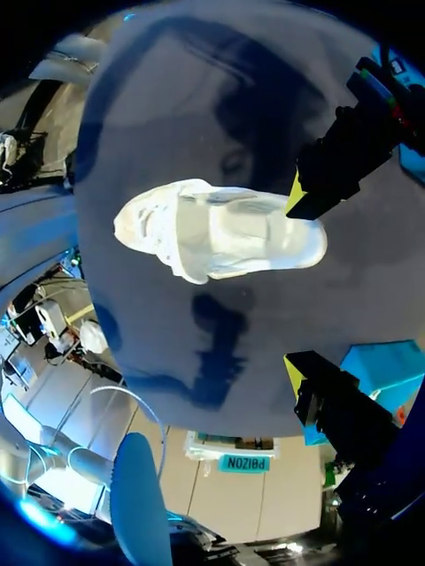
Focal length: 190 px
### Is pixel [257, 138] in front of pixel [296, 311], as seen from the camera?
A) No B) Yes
B

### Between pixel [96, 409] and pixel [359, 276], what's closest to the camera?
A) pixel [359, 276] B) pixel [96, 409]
A

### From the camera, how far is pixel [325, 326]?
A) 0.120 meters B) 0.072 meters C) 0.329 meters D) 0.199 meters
C

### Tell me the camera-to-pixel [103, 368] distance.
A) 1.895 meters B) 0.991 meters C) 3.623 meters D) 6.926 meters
A

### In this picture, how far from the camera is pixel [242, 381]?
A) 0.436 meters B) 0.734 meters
A

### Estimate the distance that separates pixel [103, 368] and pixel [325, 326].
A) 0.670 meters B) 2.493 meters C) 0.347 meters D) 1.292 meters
B

